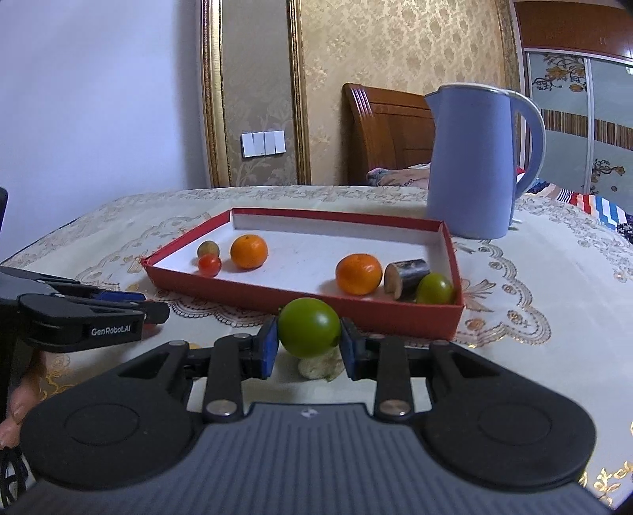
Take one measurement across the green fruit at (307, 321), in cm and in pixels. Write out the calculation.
Real span ≈ 2.8 cm
Opposite edges: (304, 297), (313, 357)
Apparent span = √((313 − 304)² + (357 − 297)²) = 61 px
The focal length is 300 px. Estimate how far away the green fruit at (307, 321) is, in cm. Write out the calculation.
Distance = focal length × real span / apparent span = 300 × 2.8 / 61 = 13.8 cm
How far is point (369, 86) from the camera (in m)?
1.257
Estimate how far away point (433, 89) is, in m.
1.482
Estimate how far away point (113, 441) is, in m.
0.039
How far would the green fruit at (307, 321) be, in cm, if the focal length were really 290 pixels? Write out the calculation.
Distance = focal length × real span / apparent span = 290 × 2.8 / 61 = 13.3 cm
